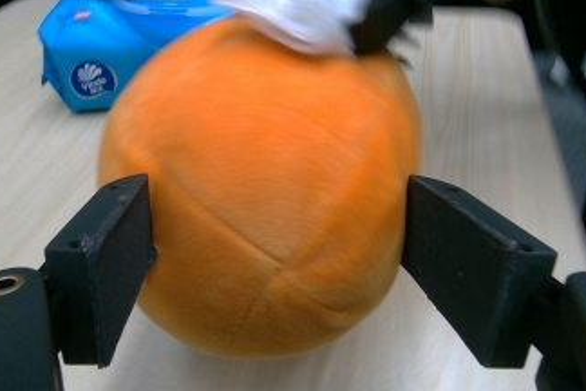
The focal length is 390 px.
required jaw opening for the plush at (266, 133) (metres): 0.078
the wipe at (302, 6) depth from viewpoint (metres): 0.106
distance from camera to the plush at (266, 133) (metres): 0.085
